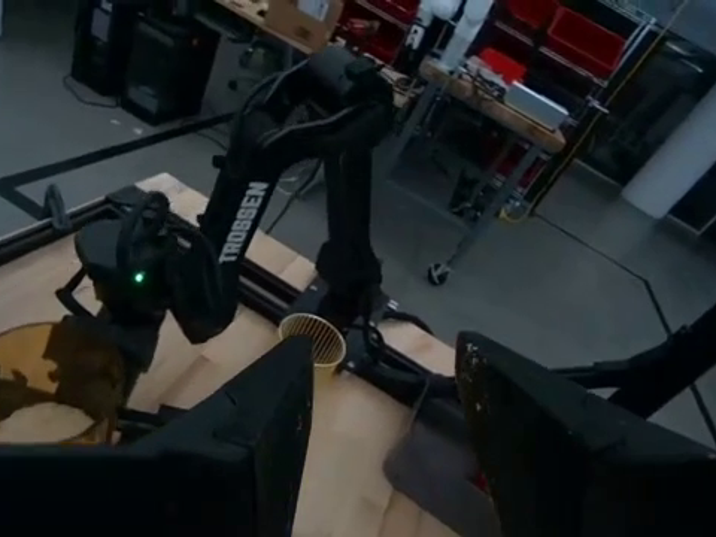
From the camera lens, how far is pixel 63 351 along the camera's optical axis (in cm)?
34.1

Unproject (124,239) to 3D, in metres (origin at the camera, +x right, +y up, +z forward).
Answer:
(-0.182, 0.023, 0.371)

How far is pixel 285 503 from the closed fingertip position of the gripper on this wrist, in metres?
0.040

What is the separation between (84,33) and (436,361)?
286.5 centimetres

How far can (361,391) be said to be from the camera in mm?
662

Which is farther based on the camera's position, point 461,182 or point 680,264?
point 680,264

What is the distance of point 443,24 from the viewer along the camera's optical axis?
2.238 metres

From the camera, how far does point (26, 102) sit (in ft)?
7.798

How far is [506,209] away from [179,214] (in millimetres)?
3555

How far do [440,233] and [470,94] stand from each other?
1104 millimetres

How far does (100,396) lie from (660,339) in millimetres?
3961

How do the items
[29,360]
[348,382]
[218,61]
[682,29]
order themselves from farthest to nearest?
[682,29] → [218,61] → [348,382] → [29,360]

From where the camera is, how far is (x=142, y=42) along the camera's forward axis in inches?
101.24

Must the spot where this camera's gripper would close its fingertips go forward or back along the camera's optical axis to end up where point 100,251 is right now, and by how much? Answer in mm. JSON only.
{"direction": "forward", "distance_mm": 257}

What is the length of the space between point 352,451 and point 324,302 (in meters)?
0.198

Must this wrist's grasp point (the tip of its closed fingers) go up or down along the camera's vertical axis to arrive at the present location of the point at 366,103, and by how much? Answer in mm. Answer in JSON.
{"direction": "up", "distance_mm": 158}

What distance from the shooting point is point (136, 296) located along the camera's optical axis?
0.380 metres

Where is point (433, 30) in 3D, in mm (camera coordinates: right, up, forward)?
(354, 1123, 2289)

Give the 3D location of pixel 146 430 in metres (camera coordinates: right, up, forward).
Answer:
(-0.159, -0.122, 0.356)

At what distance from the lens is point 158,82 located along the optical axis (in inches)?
104.58

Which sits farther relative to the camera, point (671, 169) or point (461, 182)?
point (671, 169)

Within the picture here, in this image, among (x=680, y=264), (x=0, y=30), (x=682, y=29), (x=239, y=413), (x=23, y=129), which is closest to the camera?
(x=239, y=413)

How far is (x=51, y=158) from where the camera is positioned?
213.0cm

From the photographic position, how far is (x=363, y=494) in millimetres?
538

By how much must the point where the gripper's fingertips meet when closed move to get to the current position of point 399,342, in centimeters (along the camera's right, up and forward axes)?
(5.8, -10.0, 67.5)

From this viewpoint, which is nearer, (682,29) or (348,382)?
(348,382)

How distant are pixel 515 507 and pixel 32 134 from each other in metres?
2.710
